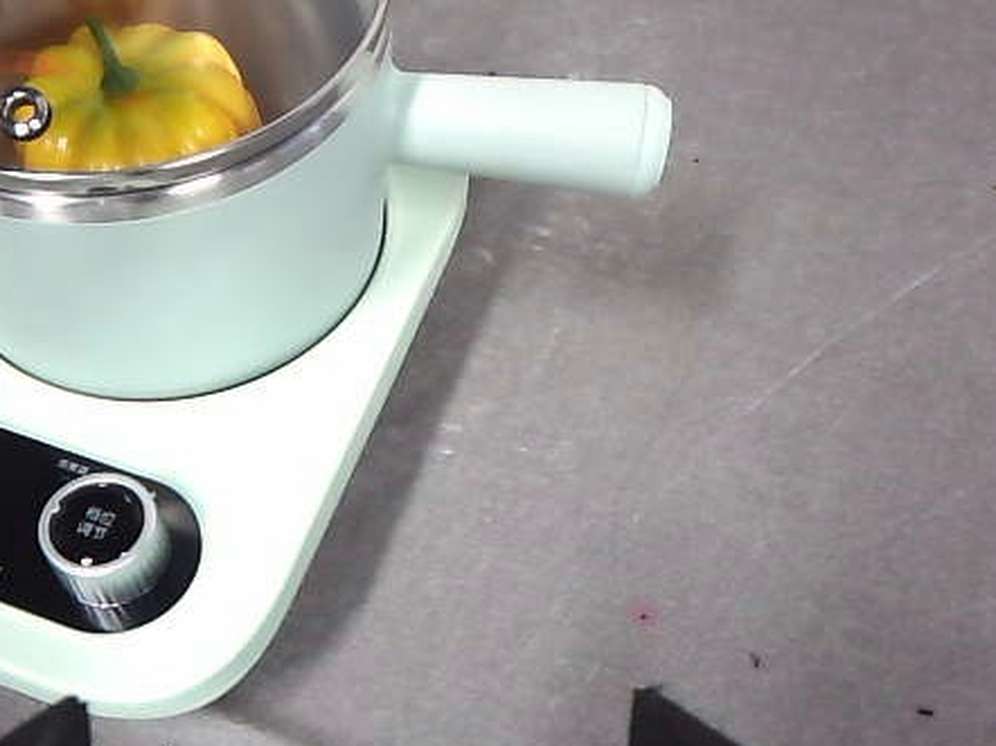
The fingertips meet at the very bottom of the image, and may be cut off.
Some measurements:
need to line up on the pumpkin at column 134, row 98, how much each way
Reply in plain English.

Go 6.9 cm to the left and 6.9 cm up.

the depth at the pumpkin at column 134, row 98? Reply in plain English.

Looks like 31.6 cm.

